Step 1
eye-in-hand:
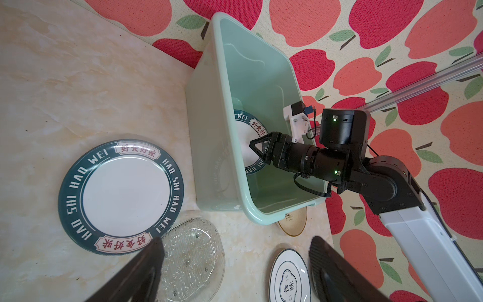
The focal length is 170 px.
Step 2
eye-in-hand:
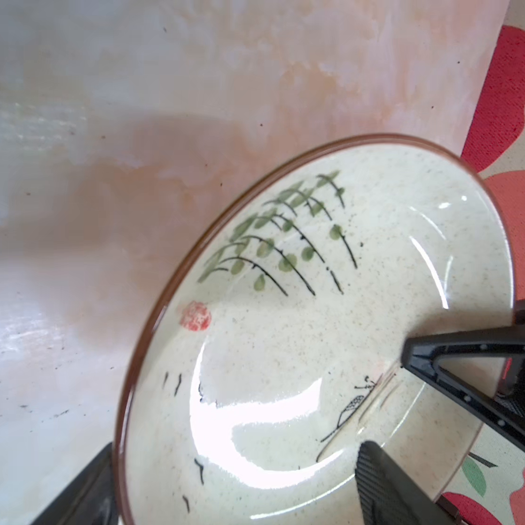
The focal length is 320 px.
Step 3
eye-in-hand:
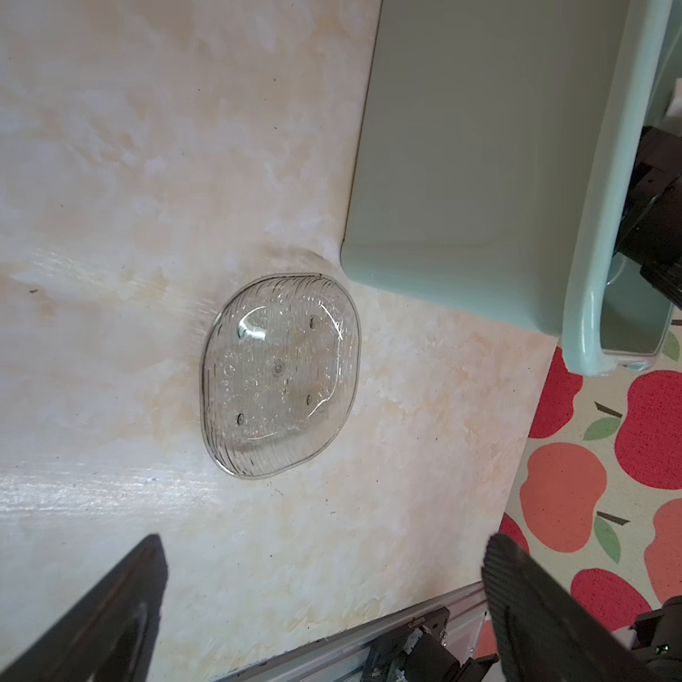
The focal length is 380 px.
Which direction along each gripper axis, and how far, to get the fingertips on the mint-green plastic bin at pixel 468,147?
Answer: 8.9 centimeters to the right, 7.9 centimeters up, 19.0 centimeters forward.
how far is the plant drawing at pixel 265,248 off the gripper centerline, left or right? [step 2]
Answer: 1.0 centimeters to the right.
